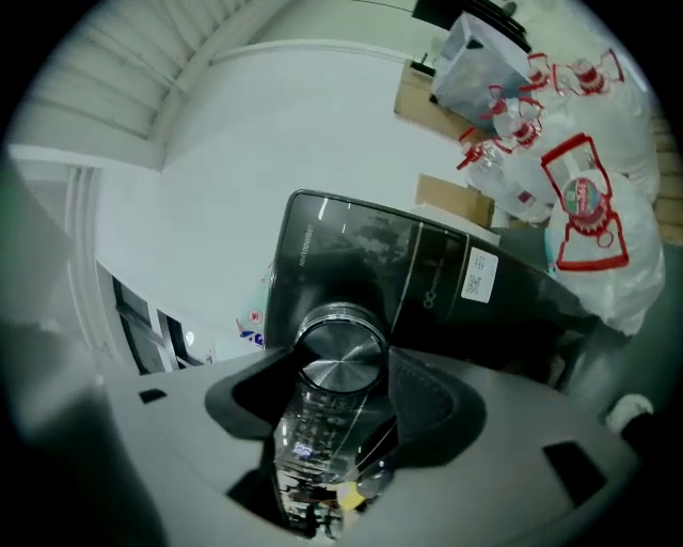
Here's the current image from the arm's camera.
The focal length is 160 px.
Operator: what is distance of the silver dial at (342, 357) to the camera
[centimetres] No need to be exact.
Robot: 9
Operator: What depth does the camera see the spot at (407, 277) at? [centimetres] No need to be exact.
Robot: 11
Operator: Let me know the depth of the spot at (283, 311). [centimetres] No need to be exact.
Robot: 12
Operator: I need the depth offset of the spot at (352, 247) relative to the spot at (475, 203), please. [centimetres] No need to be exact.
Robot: -62
